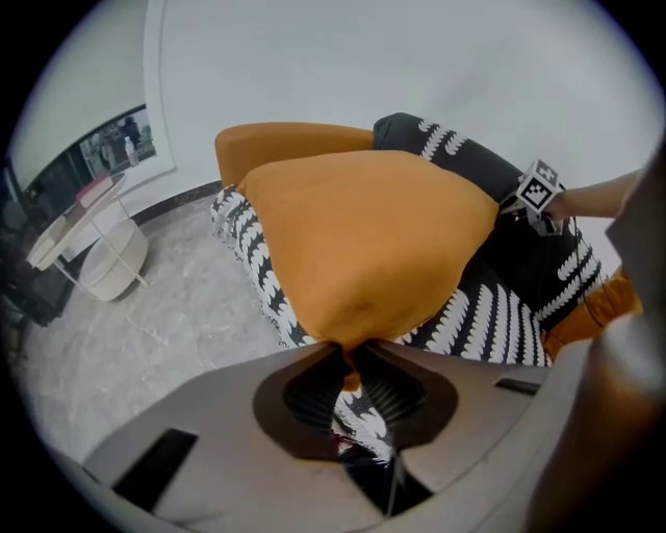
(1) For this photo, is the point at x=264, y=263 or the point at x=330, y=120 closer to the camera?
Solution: The point at x=264, y=263
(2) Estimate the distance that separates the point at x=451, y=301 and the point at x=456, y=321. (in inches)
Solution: 1.5 inches
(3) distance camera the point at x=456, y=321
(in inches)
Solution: 8.7 inches
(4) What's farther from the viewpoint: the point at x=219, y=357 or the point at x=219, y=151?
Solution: The point at x=219, y=357
